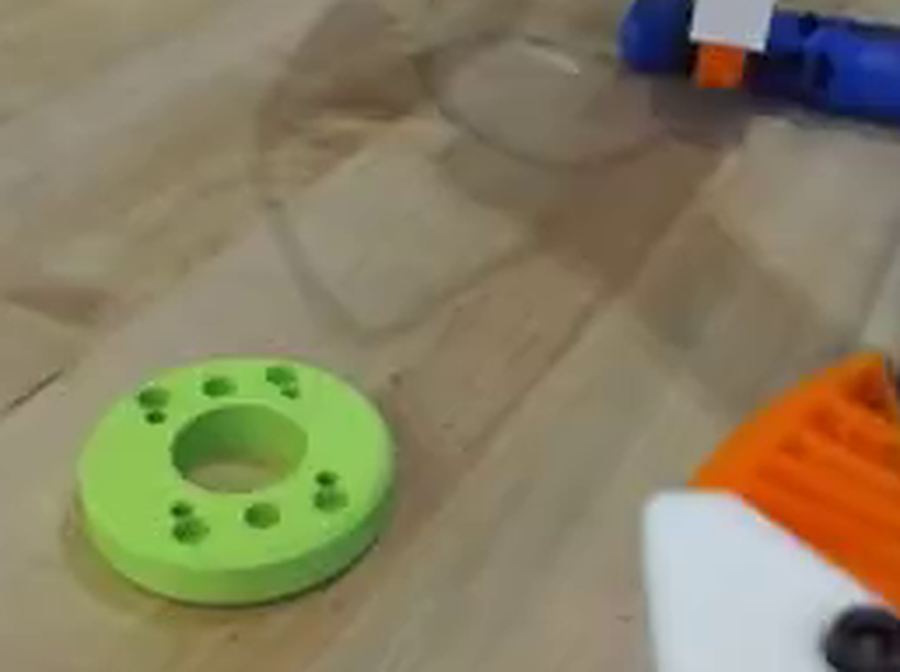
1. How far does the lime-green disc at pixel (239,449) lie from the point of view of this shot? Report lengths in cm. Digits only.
39.0
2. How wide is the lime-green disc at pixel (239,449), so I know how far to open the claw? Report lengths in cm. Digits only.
8.6
